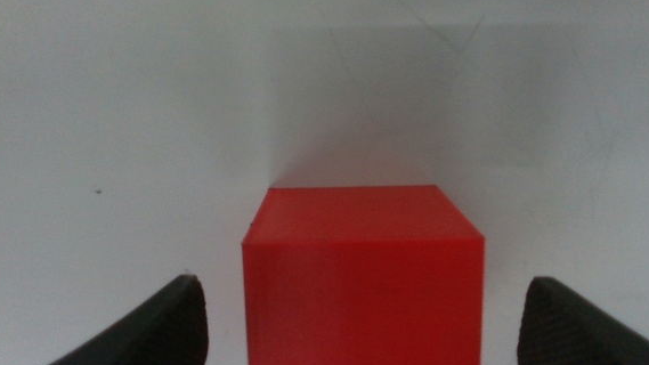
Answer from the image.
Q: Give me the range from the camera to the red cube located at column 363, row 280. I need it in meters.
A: about 0.110 meters
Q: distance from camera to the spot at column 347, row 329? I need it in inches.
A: about 4.4 inches
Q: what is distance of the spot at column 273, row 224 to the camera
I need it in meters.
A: about 0.123 meters
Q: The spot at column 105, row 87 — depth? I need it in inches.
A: about 6.0 inches
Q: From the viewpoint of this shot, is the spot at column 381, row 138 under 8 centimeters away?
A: no
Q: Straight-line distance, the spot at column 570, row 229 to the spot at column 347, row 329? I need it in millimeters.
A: about 90 millimeters
